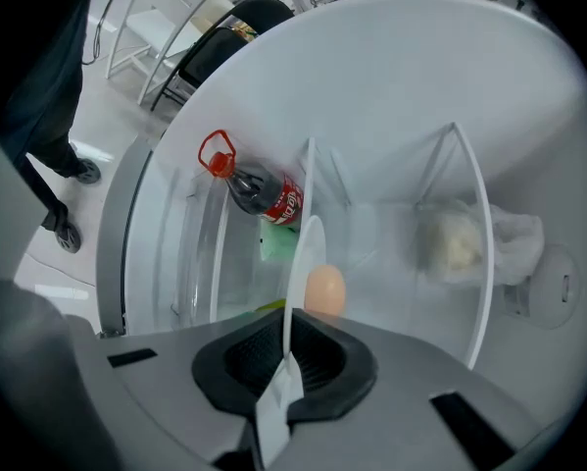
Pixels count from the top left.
Give the pixel coordinates of an egg. Answer: 322,288
